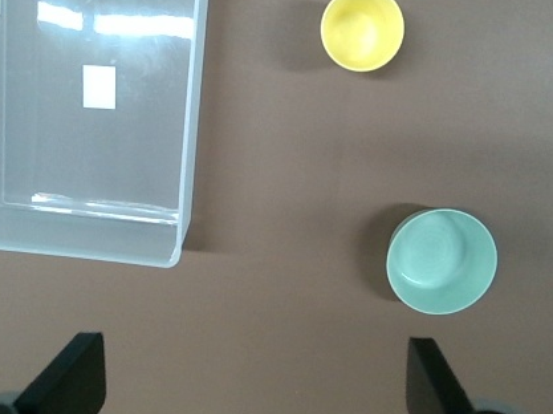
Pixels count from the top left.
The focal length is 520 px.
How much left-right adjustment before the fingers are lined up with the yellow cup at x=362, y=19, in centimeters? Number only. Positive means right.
8.7
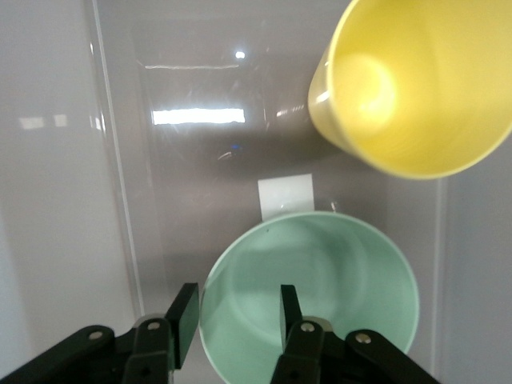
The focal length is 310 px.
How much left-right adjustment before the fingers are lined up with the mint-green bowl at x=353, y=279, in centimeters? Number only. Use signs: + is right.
7.6
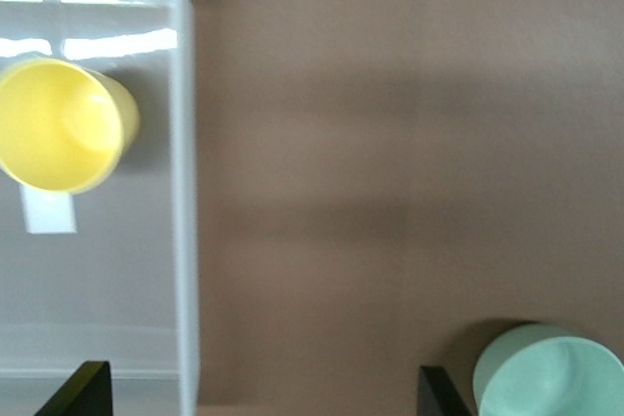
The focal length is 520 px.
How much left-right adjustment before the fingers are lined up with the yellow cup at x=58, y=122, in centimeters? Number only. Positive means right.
-15.8
